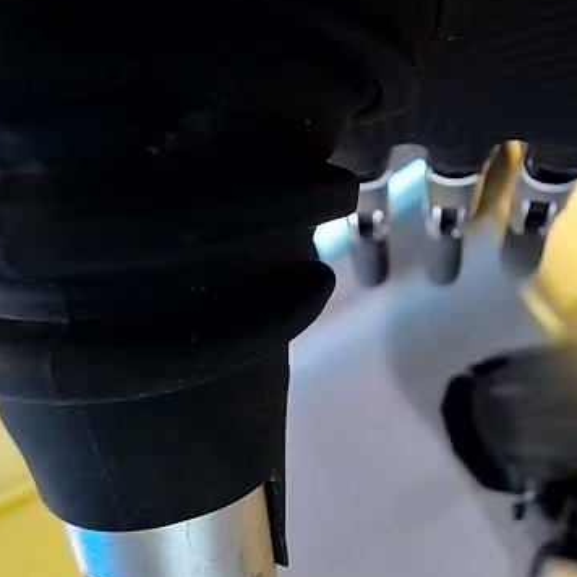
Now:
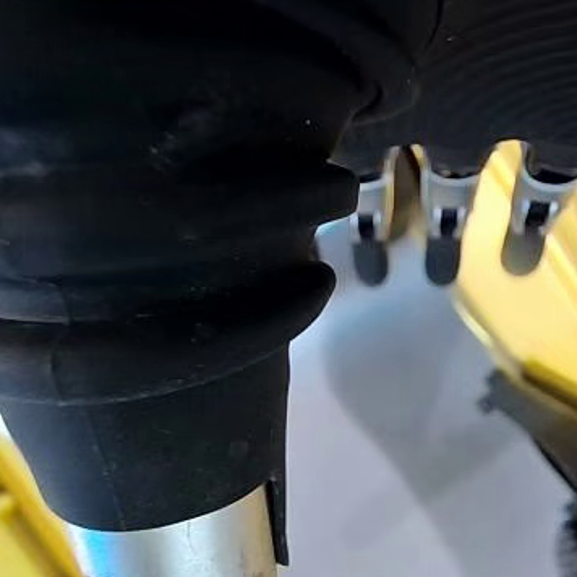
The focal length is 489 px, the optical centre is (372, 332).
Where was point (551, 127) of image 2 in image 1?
on the gripper
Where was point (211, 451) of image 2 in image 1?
on the gripper
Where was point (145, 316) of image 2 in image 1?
on the gripper
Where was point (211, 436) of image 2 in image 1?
on the gripper
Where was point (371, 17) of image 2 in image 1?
on the gripper
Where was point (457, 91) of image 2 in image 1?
on the gripper
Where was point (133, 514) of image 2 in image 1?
on the gripper
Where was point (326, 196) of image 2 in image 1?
on the gripper
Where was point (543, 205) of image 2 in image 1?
on the gripper
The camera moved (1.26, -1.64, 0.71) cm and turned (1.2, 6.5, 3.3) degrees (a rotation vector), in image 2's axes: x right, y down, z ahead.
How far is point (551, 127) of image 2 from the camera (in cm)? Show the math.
In image 1: it moves with the camera, so can't triangulate
Depth by eye: about 10.5 cm
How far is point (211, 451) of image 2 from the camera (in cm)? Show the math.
In image 1: it moves with the camera, so can't triangulate
Depth by eye: about 8.2 cm
